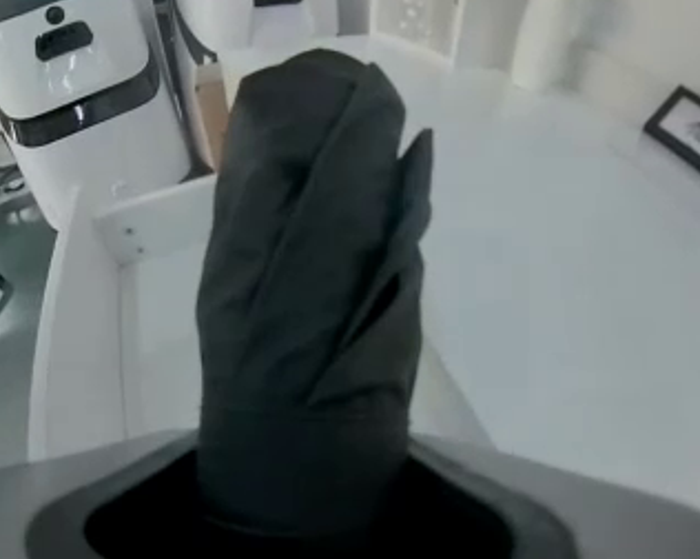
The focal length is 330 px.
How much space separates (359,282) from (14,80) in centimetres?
117.4

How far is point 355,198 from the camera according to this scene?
0.09 metres

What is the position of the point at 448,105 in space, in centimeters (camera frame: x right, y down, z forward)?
(13.3, -22.4, 40.3)

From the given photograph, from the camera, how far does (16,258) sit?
1.40 meters

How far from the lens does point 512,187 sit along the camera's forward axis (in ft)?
0.94

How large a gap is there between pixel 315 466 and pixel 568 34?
0.62m

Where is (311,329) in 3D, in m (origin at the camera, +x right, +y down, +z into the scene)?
(-0.009, 0.012, 0.082)

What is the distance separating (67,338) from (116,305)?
4.83 inches

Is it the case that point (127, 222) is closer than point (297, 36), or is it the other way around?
point (127, 222)

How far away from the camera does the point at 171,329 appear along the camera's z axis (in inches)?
12.39

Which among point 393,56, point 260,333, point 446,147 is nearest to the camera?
point 260,333

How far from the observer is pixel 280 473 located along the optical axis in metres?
0.08

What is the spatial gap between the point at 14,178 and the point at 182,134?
4.954 ft

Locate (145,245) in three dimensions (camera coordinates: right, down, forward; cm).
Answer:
(-24.9, -4.1, 35.9)

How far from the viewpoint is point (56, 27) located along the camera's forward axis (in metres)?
0.56

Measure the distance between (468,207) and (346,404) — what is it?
22.6 centimetres

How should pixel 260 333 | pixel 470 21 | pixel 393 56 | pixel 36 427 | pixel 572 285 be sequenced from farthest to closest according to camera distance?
pixel 393 56 > pixel 470 21 > pixel 572 285 > pixel 36 427 > pixel 260 333

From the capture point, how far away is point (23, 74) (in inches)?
22.31

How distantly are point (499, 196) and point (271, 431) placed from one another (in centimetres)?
27.2

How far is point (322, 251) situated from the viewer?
0.276 ft

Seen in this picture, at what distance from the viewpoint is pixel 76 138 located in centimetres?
76.6

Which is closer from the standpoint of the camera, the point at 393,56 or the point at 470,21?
the point at 470,21

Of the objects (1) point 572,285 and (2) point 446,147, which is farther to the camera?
(2) point 446,147
